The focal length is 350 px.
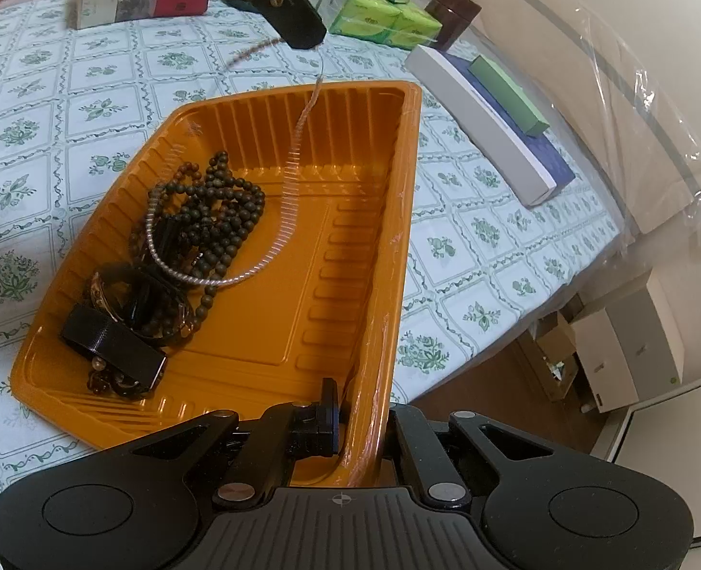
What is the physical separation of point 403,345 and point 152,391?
0.662 feet

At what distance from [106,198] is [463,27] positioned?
2.779ft

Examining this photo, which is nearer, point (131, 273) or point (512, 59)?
point (131, 273)

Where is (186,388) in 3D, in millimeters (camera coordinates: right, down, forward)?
(-90, 56, 177)

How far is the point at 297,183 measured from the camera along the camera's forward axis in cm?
25.4

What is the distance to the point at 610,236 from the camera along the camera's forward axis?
2.528 ft

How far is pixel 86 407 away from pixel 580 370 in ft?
4.93

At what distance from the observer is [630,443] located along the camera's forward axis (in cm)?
100.0

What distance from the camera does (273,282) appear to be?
205 mm

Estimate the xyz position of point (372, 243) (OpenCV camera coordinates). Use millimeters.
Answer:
(12, -23, 201)

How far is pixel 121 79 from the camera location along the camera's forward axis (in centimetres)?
29.3

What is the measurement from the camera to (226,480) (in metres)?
0.06

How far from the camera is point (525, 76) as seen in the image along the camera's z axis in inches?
46.71

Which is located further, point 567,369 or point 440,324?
point 567,369

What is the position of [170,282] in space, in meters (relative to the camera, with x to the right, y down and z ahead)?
(-0.113, -0.003, 0.208)

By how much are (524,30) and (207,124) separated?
1577 mm

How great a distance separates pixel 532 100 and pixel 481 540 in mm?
1477

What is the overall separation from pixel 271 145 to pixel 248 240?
0.08 metres

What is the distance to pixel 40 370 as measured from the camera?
130 mm

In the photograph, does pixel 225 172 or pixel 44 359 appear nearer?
pixel 44 359

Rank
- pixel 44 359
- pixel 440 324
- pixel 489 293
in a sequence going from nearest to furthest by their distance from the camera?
1. pixel 44 359
2. pixel 440 324
3. pixel 489 293

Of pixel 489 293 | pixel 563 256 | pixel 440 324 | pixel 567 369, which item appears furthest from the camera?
pixel 567 369

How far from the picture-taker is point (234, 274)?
0.22 meters
